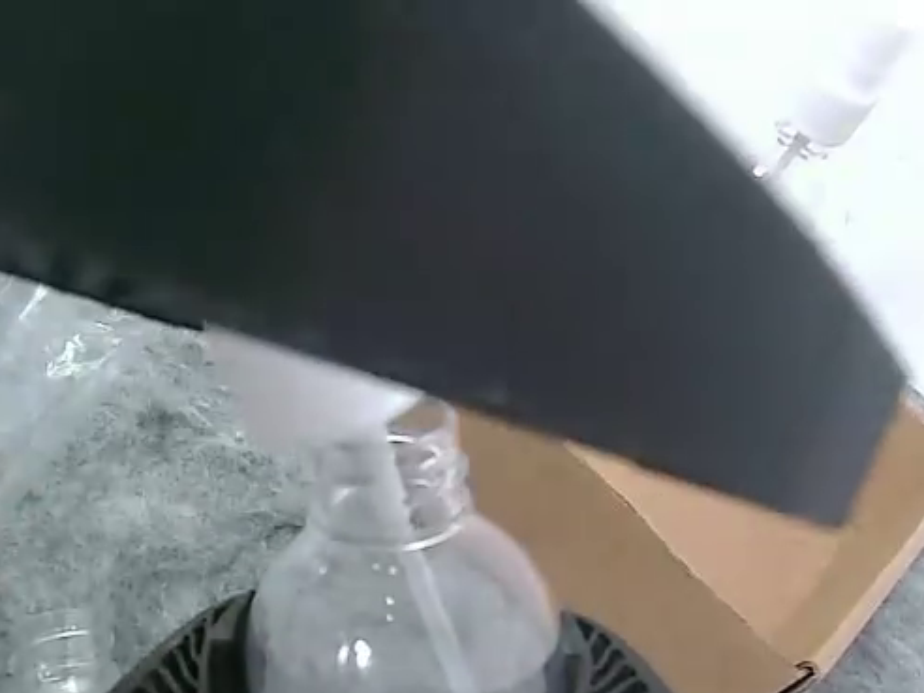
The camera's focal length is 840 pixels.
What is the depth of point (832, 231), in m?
0.44
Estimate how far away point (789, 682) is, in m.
0.20
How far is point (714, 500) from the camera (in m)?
0.31
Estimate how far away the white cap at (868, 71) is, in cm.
24.9
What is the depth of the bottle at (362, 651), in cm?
11.4
